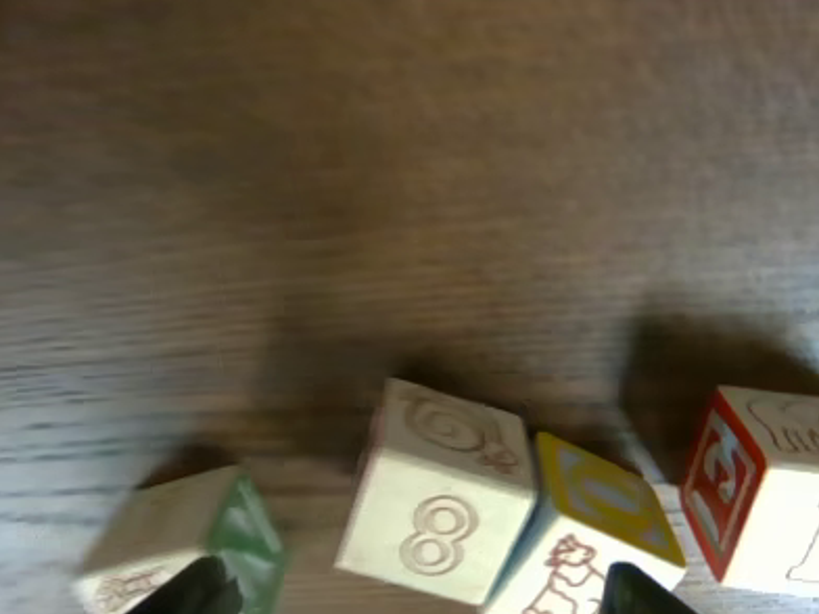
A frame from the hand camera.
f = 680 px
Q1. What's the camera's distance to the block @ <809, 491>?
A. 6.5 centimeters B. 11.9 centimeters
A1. B

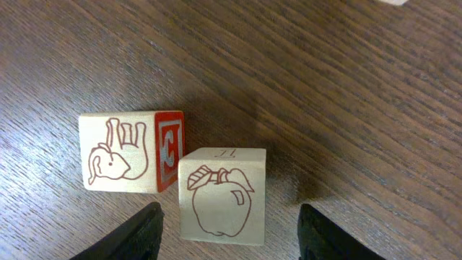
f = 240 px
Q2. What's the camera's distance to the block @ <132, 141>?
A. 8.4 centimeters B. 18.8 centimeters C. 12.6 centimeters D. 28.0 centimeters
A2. A

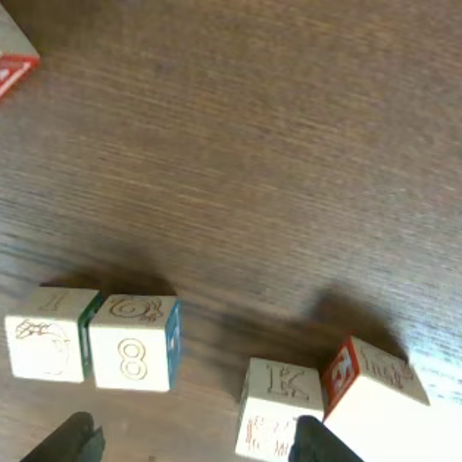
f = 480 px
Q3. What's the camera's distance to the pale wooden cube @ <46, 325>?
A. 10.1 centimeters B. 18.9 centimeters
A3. B

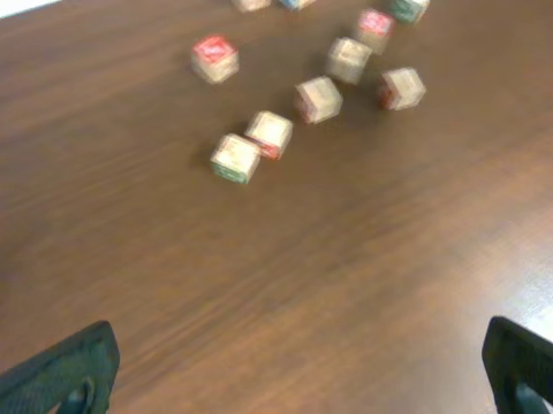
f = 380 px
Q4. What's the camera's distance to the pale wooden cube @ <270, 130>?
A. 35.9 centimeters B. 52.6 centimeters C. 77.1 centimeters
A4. A

